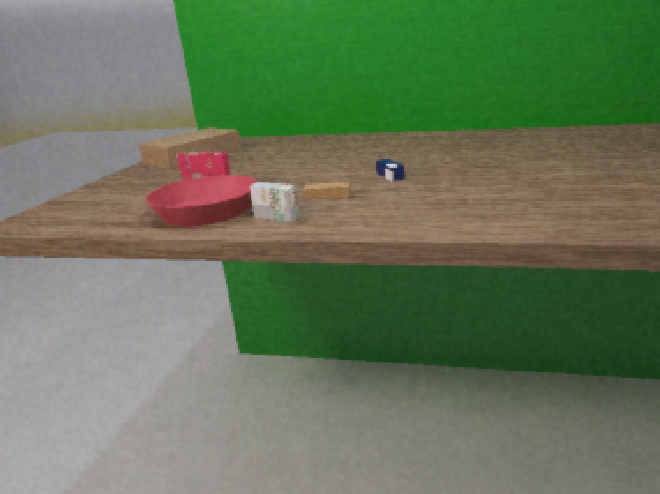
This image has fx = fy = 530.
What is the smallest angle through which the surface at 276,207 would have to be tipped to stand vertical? Around 0°
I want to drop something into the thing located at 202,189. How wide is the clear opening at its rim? Around 144 millimeters
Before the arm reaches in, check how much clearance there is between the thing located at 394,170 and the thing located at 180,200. Around 199 millimeters
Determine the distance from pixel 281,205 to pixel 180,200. Around 192 millimeters
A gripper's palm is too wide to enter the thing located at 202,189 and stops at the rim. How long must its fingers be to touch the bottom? Around 26 millimeters
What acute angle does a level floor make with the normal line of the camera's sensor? Around 22°
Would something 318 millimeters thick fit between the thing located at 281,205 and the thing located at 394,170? No
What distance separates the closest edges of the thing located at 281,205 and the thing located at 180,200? Around 11 millimeters
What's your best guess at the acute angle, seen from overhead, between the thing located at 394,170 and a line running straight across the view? Around 71°
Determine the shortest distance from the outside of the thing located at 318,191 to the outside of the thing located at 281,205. Around 67 millimeters
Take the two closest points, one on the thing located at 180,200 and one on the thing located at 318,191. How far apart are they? Around 64 millimeters
